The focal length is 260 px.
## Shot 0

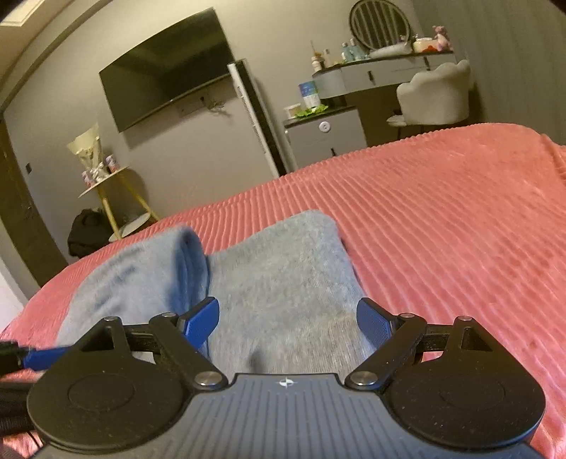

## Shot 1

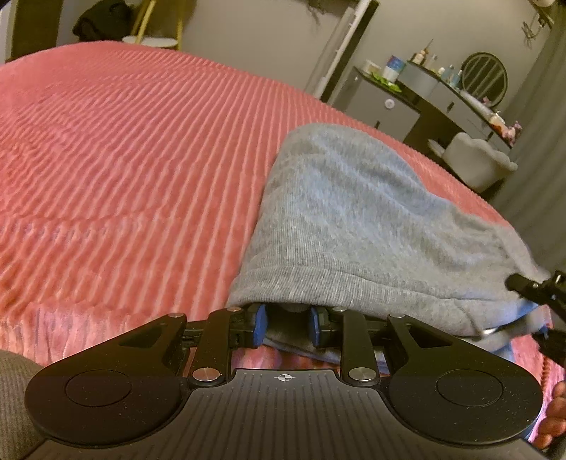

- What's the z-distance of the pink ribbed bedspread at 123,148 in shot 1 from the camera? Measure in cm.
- 23 centimeters
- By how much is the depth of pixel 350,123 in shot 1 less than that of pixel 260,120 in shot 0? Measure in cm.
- 89 centimeters
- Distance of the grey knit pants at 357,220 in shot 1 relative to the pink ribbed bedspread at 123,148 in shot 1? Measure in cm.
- 24 centimeters
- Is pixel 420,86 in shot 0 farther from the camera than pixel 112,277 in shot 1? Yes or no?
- yes
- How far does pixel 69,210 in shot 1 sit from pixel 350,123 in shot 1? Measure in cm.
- 51 centimeters
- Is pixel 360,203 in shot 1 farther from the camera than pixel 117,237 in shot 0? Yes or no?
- no
